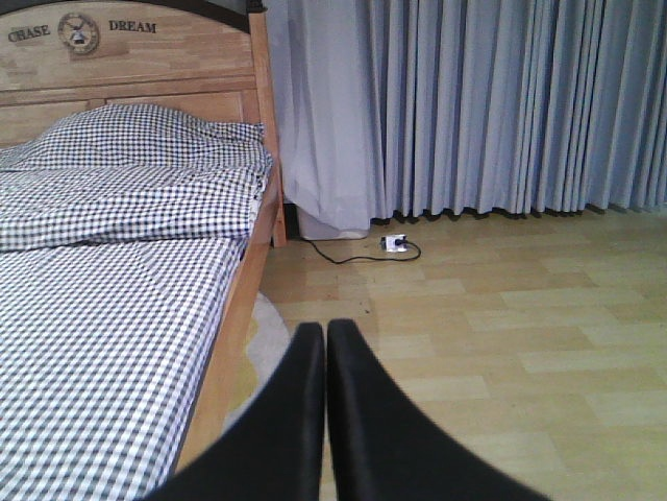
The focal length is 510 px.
Operator: Judging by depth only, is the spot at pixel [105, 91] nearer to the viewer than the spot at pixel [225, 293]?
1) Yes
2) No
Robot: 2
Operator: What's the camera-distance offset of the spot at pixel [283, 208] beyond the spot at pixel [199, 225]?
1) 0.63 m
2) 1.05 m
Robot: 2
Operator: Along the viewing direction, how far away is the spot at pixel [429, 127]?
1) 1.63 m
2) 2.44 m
Robot: 2
Operator: If I drew a straight line from the spot at pixel [577, 203] to the spot at pixel [105, 91], how long would it be?
1) 4.14 m
2) 2.21 m
Robot: 2
Operator: The spot at pixel [395, 57] is how far from the camera?
1) 3.66 m
2) 2.31 m
Robot: 2
Operator: How far away does the spot at pixel [577, 203] sit from the point where this was shot?
1) 2.54 m
2) 8.20 m
3) 14.75 m
4) 4.56 m
Robot: 1
